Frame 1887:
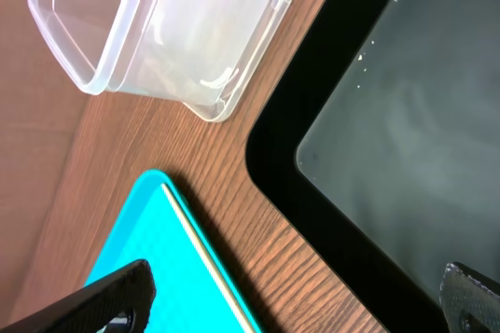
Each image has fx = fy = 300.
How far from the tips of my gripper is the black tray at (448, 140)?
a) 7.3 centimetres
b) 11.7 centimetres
b) 11.7 centimetres
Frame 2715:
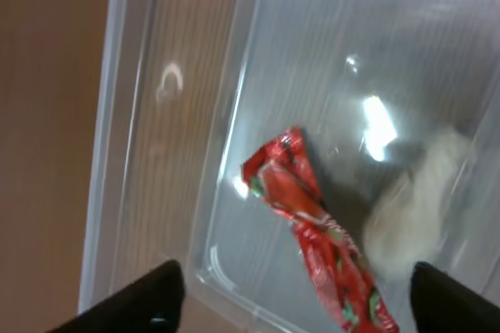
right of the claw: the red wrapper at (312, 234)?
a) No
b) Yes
b) Yes
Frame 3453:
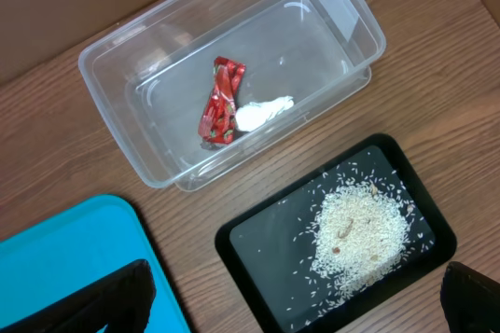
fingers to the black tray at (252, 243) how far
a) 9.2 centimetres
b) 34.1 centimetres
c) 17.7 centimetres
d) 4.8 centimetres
b) 34.1 centimetres
